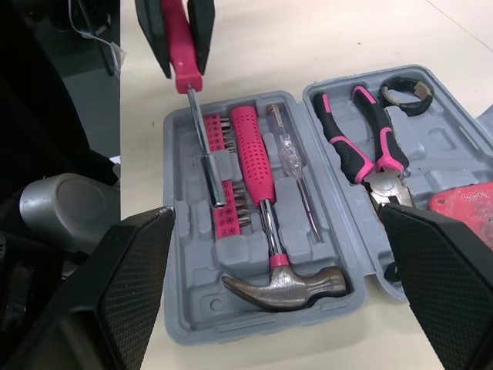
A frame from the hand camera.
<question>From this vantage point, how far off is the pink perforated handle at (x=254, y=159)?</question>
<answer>23.5 cm</answer>
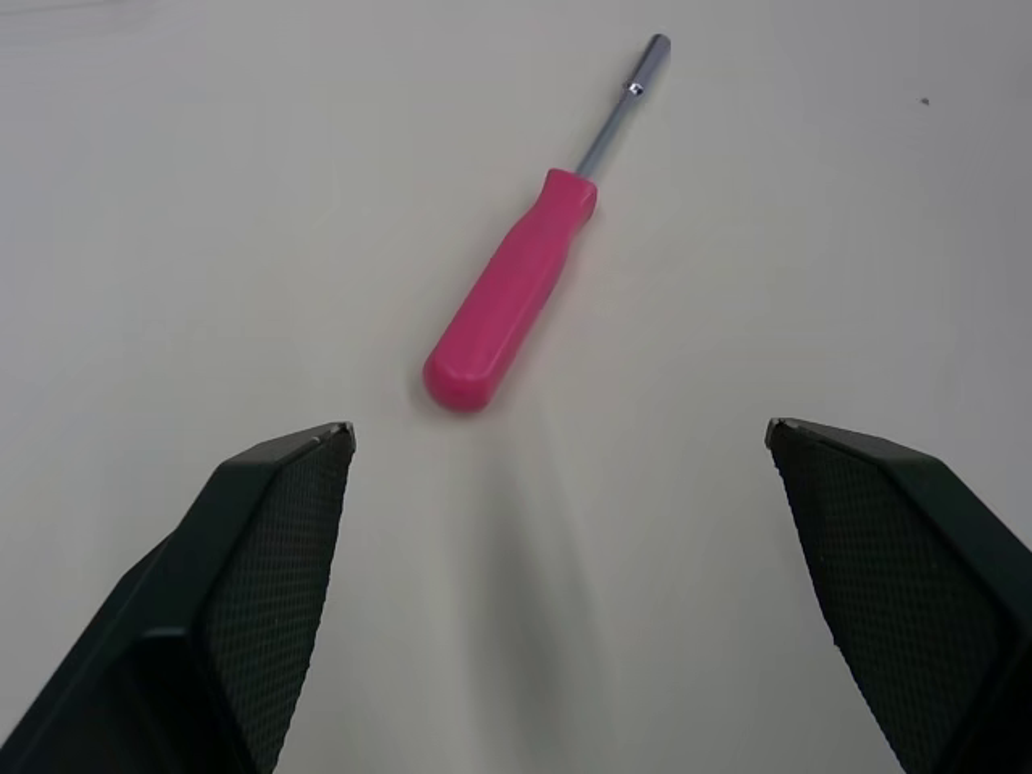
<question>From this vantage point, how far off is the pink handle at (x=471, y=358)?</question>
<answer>17.5 cm</answer>
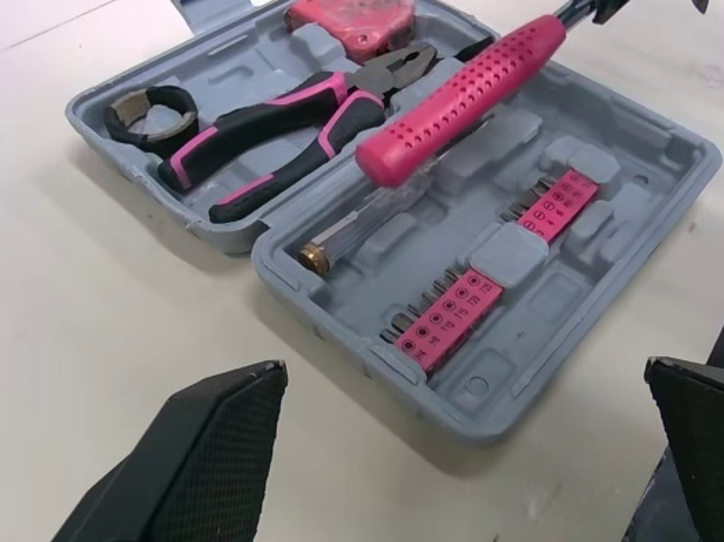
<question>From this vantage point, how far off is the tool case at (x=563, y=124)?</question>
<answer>26.6 cm</answer>
